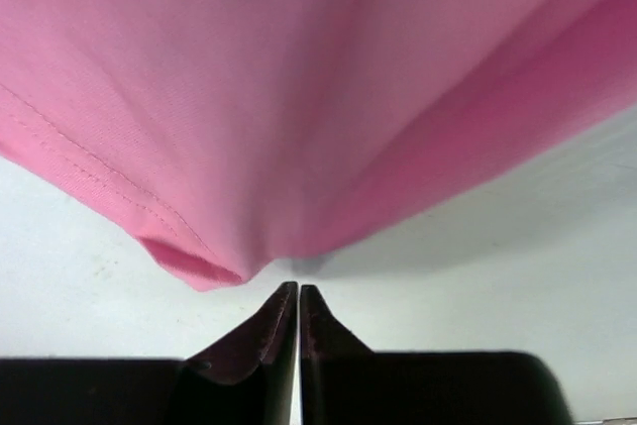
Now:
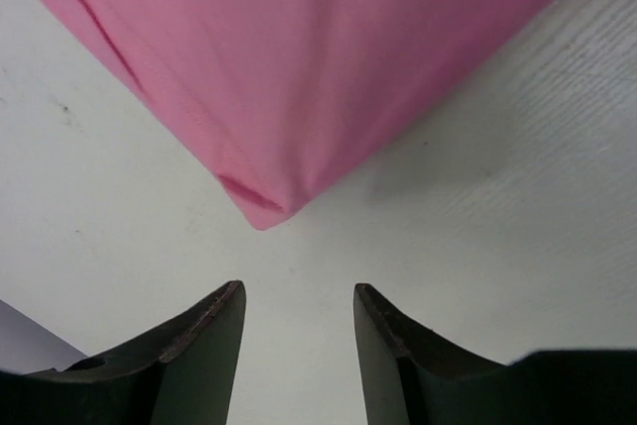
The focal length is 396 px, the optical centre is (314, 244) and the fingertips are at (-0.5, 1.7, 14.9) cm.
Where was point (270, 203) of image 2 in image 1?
[222, 271]
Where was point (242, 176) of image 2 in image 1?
[179, 240]
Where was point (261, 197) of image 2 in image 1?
[210, 264]
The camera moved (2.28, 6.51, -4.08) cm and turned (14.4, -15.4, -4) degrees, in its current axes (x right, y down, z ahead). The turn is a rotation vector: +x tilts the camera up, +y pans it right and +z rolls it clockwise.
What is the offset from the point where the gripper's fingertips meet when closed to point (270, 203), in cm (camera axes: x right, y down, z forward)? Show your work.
Match in image 1: (222, 271)
Lens distortion: small
With the camera's turn undone = (222, 271) rotated by (-14.4, 15.4, 4) degrees = (323, 370)
Shift in y = 370 - 203 = 167 px
Pixels from centre = 370 - 244 = 126 px
Depth = (focal length * move down - pixels from centre * move ahead) / shift = (396 * 6.51 - 126 * (-4.08)) / 167 = (2577.96 - (-514.08)) / 167 = 3092.04 / 167 = 18.5 cm
Right of the camera = (x - centre x) * depth / focal length = (270 - 314) * 18.5 / 396 = -2.1 cm
Down from the camera = (y - centre y) * depth / focal length = (203 - 244) * 18.5 / 396 = -1.9 cm
Offset = (right, down, depth) - fingertips = (-2.1, -1.9, 18.5) - (-0.5, 1.7, 14.9) = (-1.6, -3.6, 3.6) cm
Between the fingers? no
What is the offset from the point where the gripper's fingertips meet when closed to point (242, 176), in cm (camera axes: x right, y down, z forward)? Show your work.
Match in image 1: (179, 240)
Lens distortion: small
With the camera's turn undone = (179, 240) rotated by (-14.4, 15.4, 4) degrees = (286, 334)
Shift in y = 334 - 176 = 158 px
Pixels from centre = 334 - 244 = 90 px
Depth = (focal length * move down - pixels from centre * move ahead) / shift = (396 * 6.51 - 90 * (-4.08)) / 158 = (2577.96 - (-367.2)) / 158 = 2945.16 / 158 = 18.6 cm
Right of the camera = (x - centre x) * depth / focal length = (242 - 314) * 18.6 / 396 = -3.4 cm
Down from the camera = (y - centre y) * depth / focal length = (176 - 244) * 18.6 / 396 = -3.2 cm
Offset = (right, down, depth) - fingertips = (-3.4, -3.2, 18.6) - (-0.5, 1.7, 14.9) = (-2.9, -4.9, 3.7) cm
Between the fingers? no
